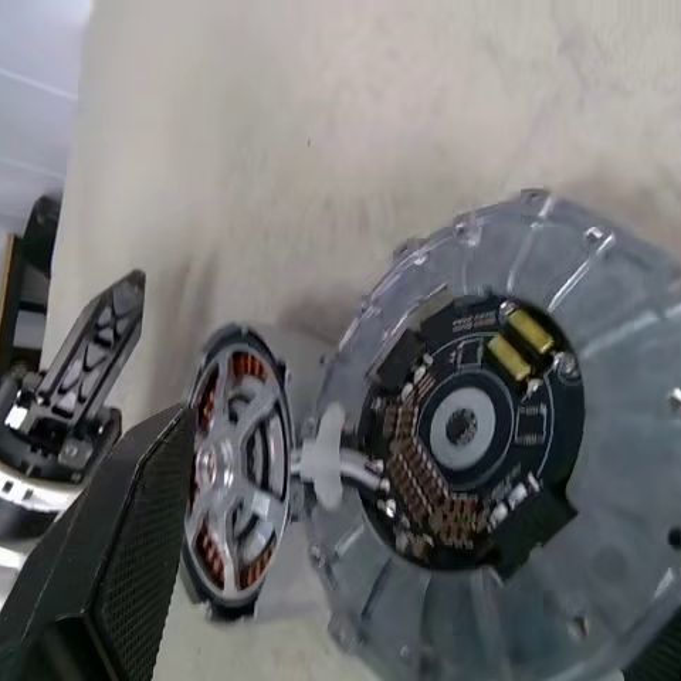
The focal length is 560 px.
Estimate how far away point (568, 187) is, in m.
0.123
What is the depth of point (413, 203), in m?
0.165
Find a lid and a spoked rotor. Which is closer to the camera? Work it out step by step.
Lid: at (650, 461), depth ≈ 7.3 cm
Spoked rotor: at (234, 483), depth ≈ 15.1 cm
Comparison: 7.3 < 15.1
Closer: lid
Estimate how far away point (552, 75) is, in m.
0.132
